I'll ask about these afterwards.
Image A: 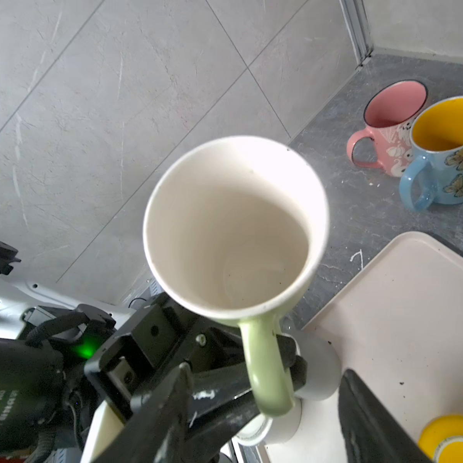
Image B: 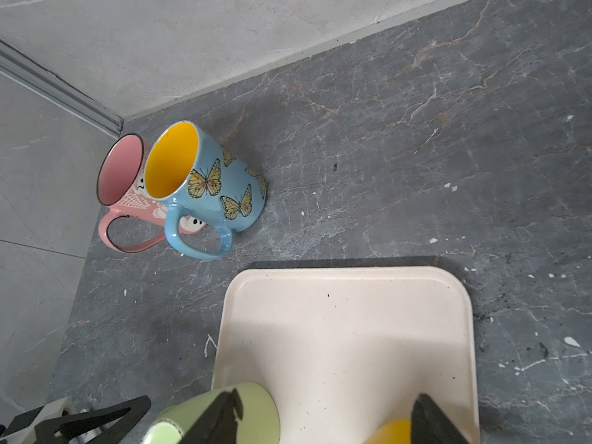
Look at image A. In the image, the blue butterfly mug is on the right.
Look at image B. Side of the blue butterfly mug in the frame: left.
